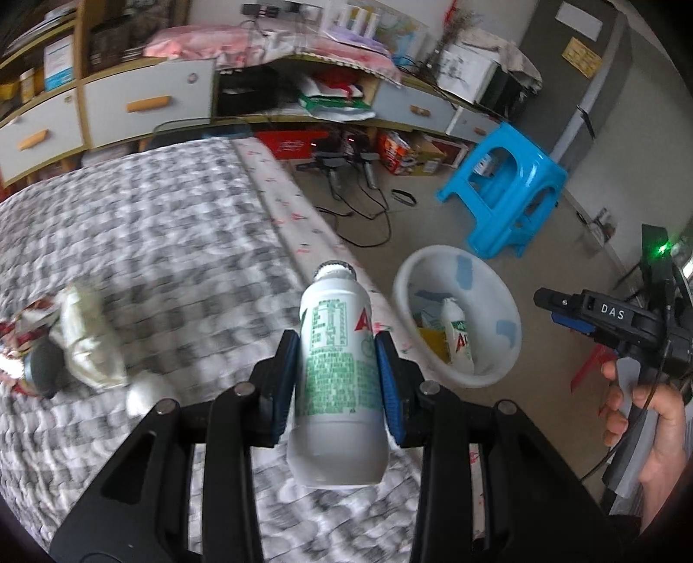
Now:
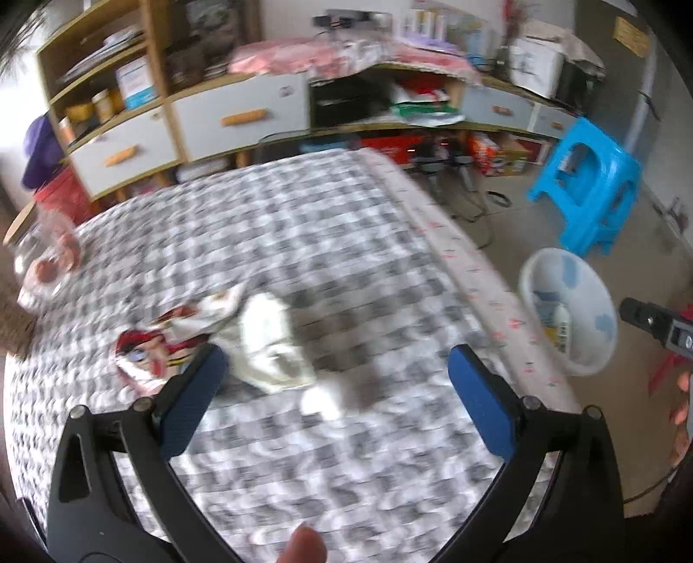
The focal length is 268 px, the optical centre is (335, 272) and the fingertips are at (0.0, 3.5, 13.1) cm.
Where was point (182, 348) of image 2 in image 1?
[27, 340]
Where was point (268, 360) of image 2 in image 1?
[82, 355]
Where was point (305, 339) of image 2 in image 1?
[132, 338]
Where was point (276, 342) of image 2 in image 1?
[83, 337]
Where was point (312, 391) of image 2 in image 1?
[132, 392]
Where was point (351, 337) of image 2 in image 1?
[177, 337]
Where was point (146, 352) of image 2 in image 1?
[5, 343]
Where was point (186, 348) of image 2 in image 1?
[29, 340]
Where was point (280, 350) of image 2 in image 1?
[87, 346]
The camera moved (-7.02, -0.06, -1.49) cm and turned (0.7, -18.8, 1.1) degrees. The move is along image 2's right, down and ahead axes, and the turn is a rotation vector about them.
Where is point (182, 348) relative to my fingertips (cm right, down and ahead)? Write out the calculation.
In image 1: (27, 340)
Lens distortion: too large to triangulate
Depth by eye ≈ 16.1 cm
Right of the camera ≈ -10.8 cm
Down from the camera ≈ 5.3 cm
From the fingertips = (right, down, depth) − fingertips = (-10.8, 5.3, 16.1) − (0.0, 3.5, 13.1) = (-10.8, 1.8, 3.0) cm
Between the fingers? no
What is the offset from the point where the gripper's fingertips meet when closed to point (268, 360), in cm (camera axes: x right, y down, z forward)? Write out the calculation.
In image 1: (82, 355)
Lens distortion: too large to triangulate
Depth by eye ≈ 15.5 cm
Right of the camera ≈ -4.1 cm
Down from the camera ≈ 5.4 cm
From the fingertips = (right, down, depth) − fingertips = (-4.1, 5.4, 15.5) − (0.0, 3.5, 13.1) = (-4.1, 1.9, 2.4) cm
Between the fingers? no
